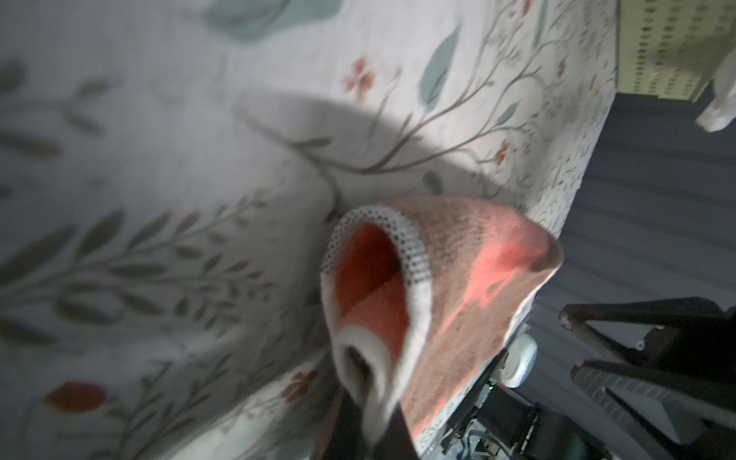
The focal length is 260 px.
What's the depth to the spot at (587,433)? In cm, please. 33.6 cm
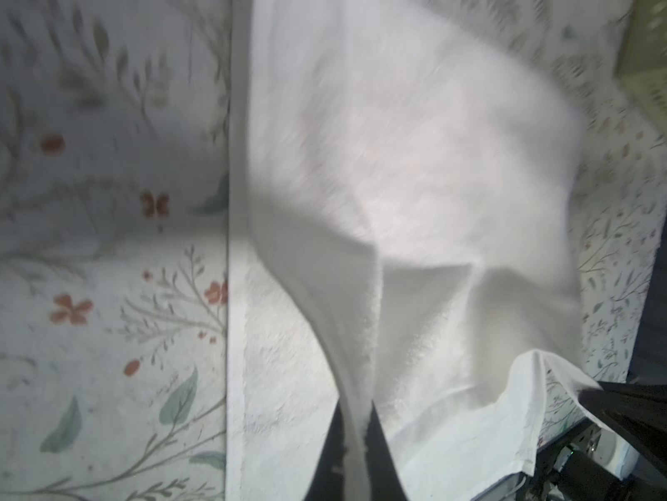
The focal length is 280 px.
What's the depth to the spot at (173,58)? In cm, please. 13.0 cm
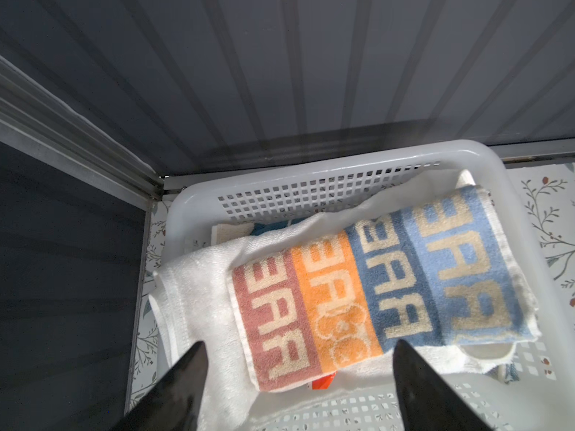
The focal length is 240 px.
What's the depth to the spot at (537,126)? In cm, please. 32.8 cm
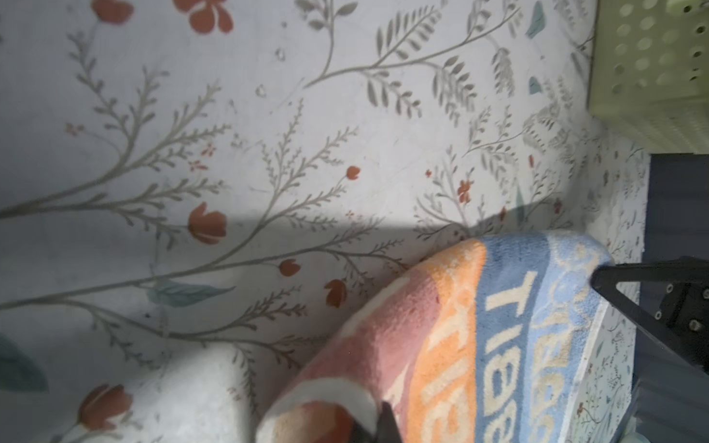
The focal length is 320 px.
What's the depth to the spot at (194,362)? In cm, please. 10.4 cm
